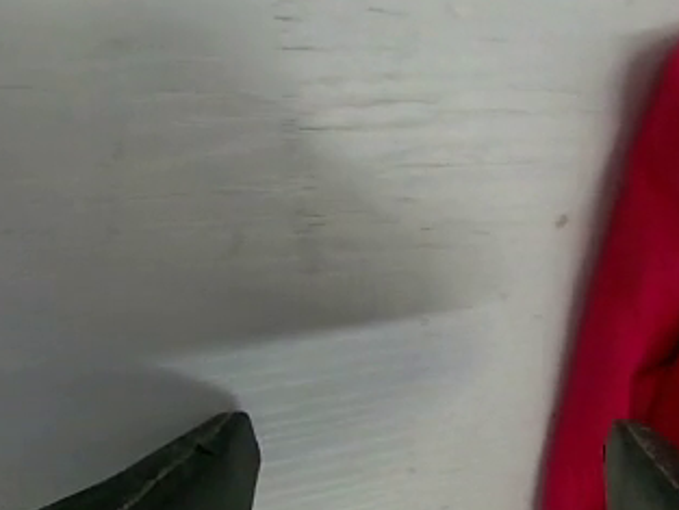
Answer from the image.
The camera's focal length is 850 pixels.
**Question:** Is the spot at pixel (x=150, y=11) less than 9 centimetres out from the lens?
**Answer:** no

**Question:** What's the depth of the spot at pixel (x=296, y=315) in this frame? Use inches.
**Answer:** ~5.7 inches

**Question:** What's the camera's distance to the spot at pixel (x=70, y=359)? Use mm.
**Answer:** ~130 millimetres

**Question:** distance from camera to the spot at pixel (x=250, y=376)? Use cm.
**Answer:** ~14.7 centimetres

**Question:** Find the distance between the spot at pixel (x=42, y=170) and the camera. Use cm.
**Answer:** ~11.7 centimetres

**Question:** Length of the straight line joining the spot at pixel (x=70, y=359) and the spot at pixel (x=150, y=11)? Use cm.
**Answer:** ~5.1 centimetres

